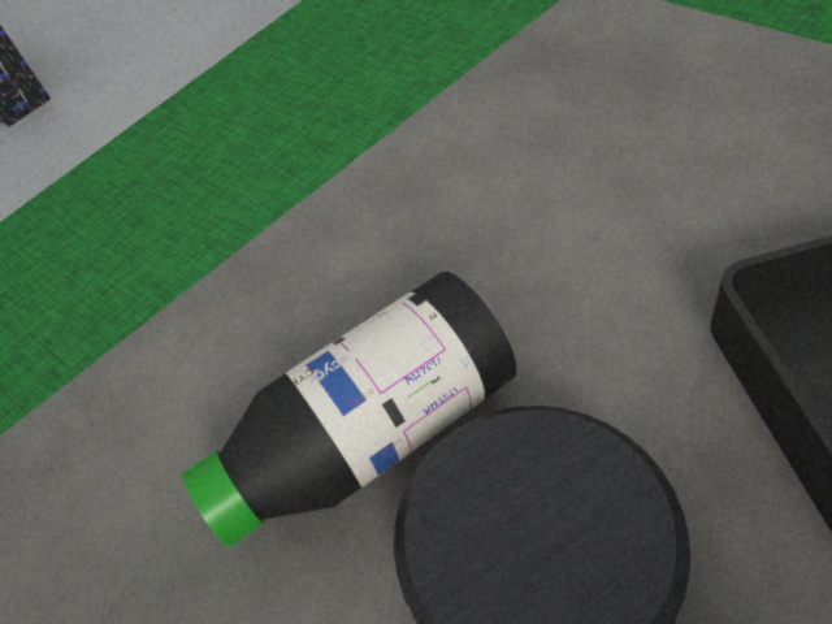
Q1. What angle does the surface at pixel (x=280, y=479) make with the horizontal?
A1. Approx. 54°

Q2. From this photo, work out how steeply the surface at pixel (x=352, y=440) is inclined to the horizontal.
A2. Approx. 53°

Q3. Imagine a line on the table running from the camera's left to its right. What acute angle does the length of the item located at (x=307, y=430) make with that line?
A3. Approx. 35°

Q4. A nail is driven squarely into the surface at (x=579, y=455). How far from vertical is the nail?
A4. Approx. 0°

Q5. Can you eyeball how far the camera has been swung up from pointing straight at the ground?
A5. Approx. 40°

